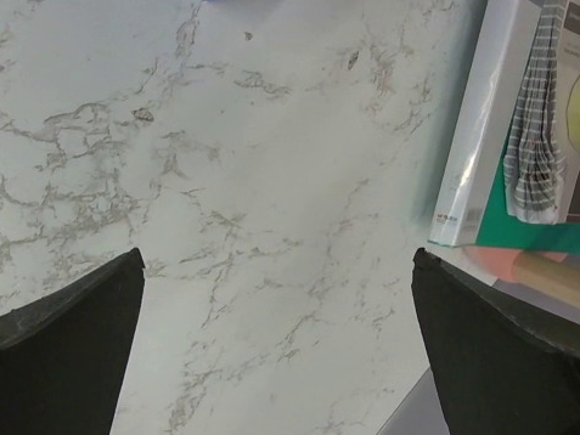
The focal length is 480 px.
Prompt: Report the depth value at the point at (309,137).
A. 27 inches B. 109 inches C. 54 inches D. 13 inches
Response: D

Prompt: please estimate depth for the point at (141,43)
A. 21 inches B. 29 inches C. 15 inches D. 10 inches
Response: D

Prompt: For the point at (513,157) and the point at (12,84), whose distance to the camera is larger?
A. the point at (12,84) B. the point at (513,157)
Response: B

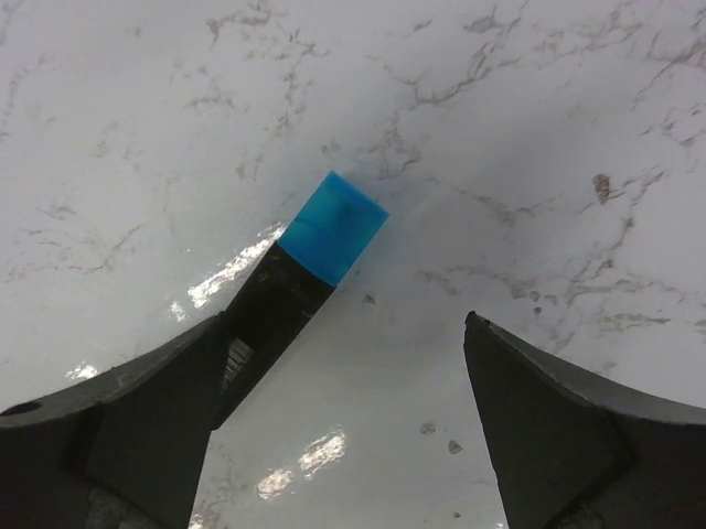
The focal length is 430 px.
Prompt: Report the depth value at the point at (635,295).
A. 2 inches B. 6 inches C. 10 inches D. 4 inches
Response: B

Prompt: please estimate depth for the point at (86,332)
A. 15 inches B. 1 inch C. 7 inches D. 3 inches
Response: C

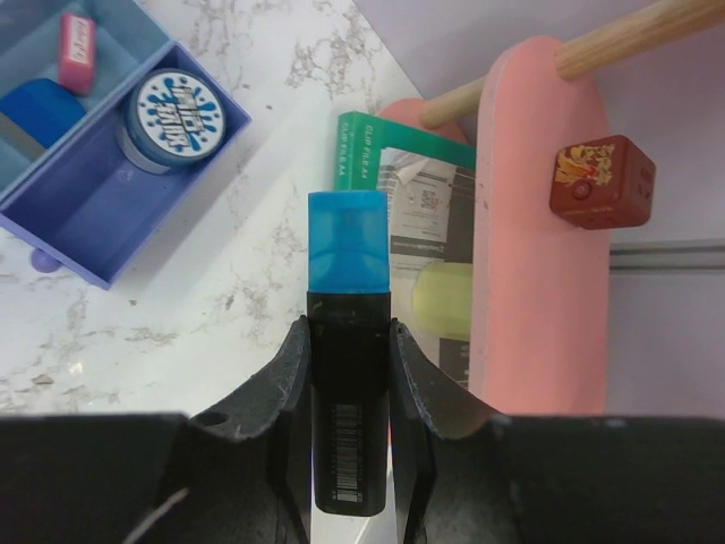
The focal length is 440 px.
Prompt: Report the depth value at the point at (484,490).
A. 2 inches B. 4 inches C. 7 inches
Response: A

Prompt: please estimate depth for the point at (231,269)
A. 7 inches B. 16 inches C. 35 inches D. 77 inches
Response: B

